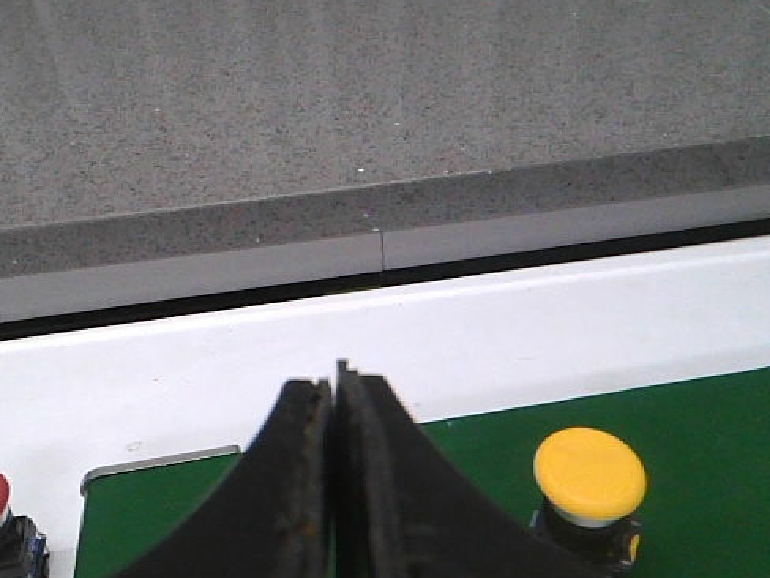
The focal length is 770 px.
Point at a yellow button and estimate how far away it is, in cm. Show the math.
Location: (589, 472)
Endpoints: (535, 475), (644, 475)
Span in pixels = 644 - 535 = 109 px
Real span ≈ 3.7 cm
Depth = focal length · real span / span in pixels = 770 · 3.7 / 109 = 26.1 cm
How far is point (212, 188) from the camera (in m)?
0.53
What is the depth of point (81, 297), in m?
0.56
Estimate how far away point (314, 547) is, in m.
0.08
